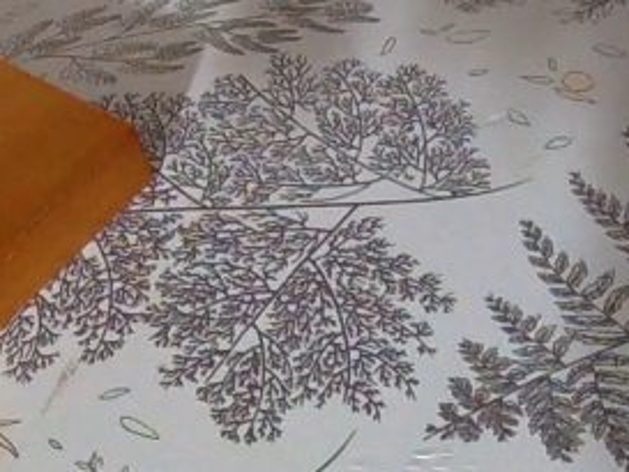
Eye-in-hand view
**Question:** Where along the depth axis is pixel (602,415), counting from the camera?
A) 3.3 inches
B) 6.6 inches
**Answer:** B)

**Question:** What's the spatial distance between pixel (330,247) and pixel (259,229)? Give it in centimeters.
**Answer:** 1.7 centimeters

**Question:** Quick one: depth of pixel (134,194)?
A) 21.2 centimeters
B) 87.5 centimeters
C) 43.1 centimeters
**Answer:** A)

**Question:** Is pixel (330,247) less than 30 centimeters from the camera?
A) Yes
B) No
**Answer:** A)

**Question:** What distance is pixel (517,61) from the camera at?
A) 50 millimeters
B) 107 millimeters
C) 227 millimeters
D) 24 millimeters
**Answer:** C)

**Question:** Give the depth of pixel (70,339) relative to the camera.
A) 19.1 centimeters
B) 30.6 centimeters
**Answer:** A)

